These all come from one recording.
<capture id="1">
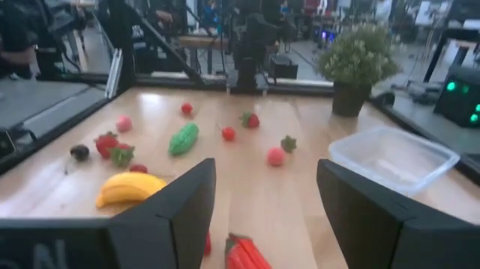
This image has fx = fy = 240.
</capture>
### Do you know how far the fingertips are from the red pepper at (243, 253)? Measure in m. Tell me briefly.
Distance is 0.147 m.

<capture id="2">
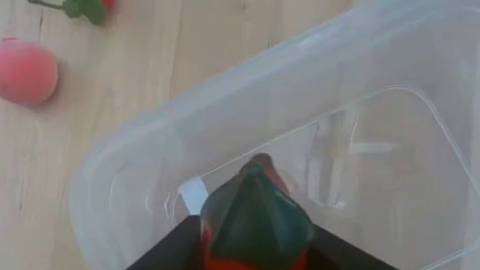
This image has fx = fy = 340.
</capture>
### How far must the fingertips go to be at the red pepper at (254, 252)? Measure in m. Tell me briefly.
That's about 0.030 m.

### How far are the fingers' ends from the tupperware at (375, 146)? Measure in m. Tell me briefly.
Estimated at 0.090 m.

